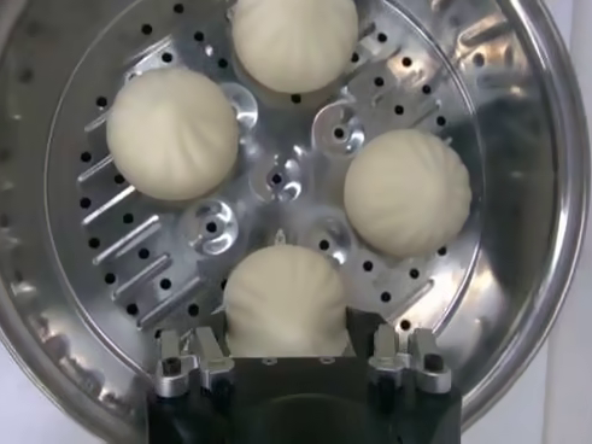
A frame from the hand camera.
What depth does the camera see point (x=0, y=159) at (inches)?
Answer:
7.3 inches
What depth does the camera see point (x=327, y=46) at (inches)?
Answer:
8.9 inches
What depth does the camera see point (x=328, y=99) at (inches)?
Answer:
10.1 inches
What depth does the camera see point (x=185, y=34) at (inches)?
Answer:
9.8 inches
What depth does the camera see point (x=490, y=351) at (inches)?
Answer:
8.0 inches
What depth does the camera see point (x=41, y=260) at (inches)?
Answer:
8.1 inches
